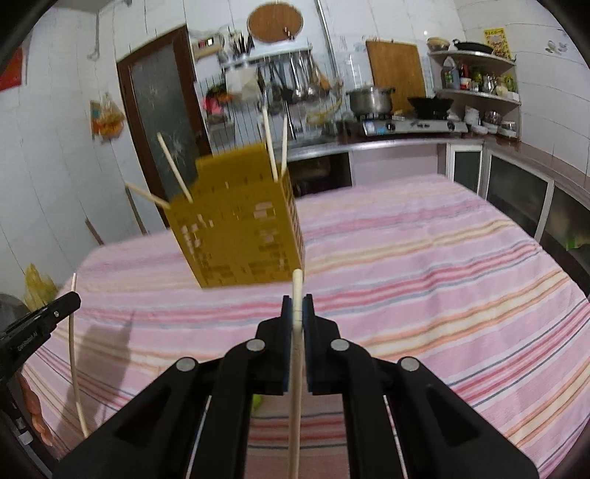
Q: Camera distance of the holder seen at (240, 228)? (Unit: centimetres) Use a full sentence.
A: Along the camera's viewing axis, the holder seen at (240, 228) is 24.9 centimetres out.
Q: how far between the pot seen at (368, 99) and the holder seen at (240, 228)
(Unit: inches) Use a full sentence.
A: Taking depth into account, the pot seen at (368, 99) and the holder seen at (240, 228) are 44.5 inches apart.
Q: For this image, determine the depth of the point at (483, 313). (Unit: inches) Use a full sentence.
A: Measured from the camera, the point at (483, 313) is 6.4 inches away.
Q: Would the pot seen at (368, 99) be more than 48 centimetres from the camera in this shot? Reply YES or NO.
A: YES
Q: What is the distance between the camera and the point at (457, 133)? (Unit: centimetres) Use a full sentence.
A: From the lens, the point at (457, 133) is about 98.1 centimetres away.
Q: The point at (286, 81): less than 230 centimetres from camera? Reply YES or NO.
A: YES
